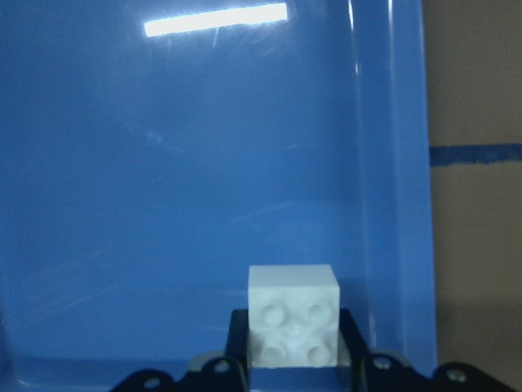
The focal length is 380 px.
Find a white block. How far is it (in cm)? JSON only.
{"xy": [294, 305], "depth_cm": 13.1}
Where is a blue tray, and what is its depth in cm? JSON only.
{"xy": [171, 162], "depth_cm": 20.3}
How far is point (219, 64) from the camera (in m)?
0.19
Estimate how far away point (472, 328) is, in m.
0.19
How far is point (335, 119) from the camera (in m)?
0.19
